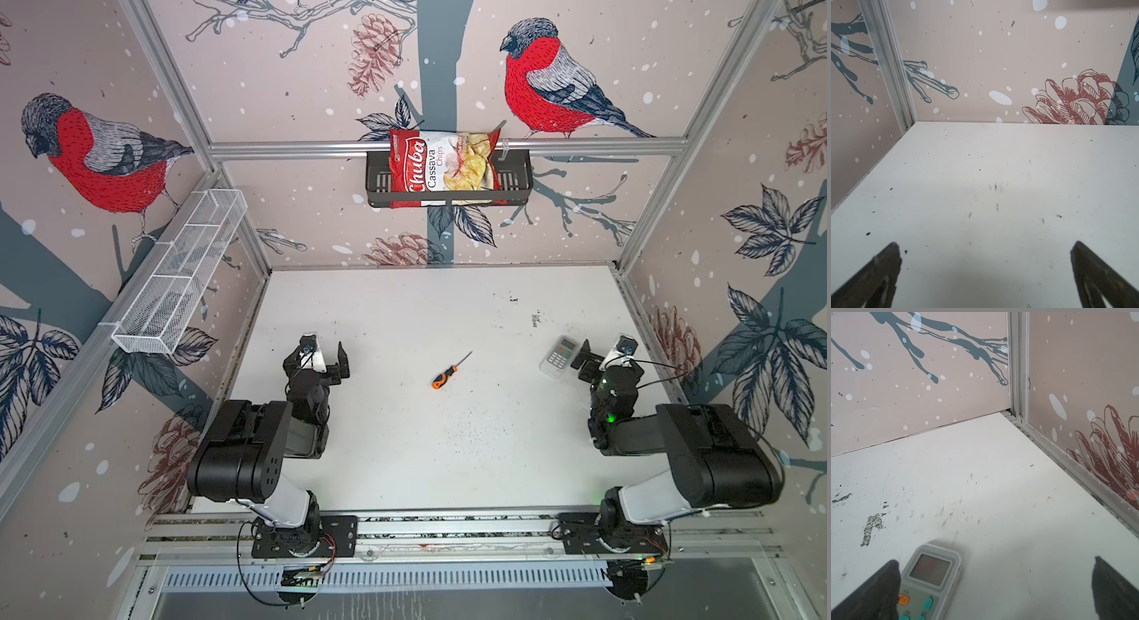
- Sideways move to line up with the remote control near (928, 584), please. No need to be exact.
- 6cm to the left.
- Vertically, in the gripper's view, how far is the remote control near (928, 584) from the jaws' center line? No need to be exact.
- 9cm down.
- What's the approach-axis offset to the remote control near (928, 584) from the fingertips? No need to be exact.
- ~5cm.
